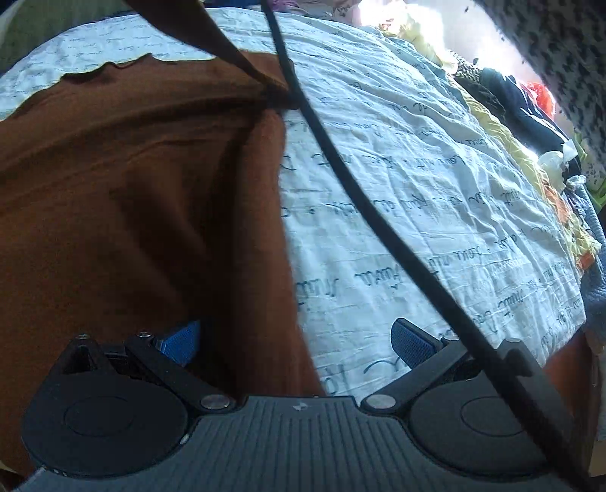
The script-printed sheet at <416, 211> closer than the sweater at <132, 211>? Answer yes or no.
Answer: No.
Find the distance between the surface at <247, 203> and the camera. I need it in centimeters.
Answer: 19.0 cm.
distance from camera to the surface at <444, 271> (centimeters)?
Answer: 23.6 cm.
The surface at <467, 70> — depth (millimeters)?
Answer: 785 mm.
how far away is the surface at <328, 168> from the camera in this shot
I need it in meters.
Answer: 0.266 m.
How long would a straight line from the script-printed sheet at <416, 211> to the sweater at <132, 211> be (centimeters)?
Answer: 25.5 cm.
